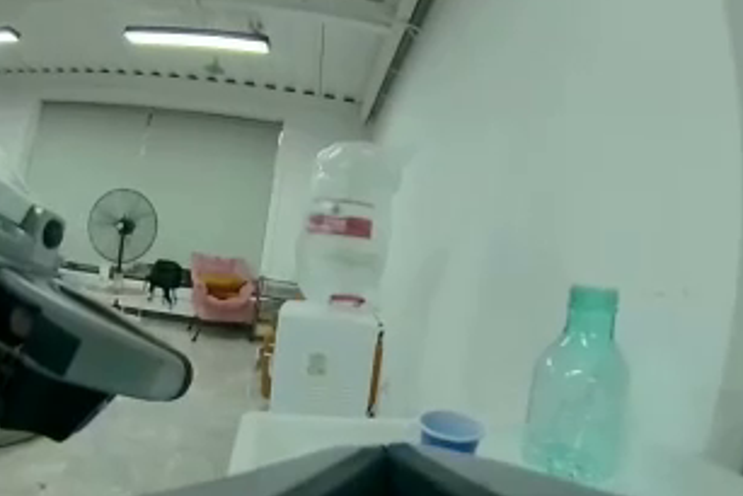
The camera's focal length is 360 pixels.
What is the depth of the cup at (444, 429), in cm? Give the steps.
True size ≈ 6.5 cm
Edge pixels: (420, 425), (480, 437)
Size in pixels = √((480 − 420)² + (437 − 425)²) = 61 px
Distance = focal length × true size / size in pixels = 360 × 6.5 / 61 = 38.4 cm
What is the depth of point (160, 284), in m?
3.962
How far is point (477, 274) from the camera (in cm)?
104.9
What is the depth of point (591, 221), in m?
0.602
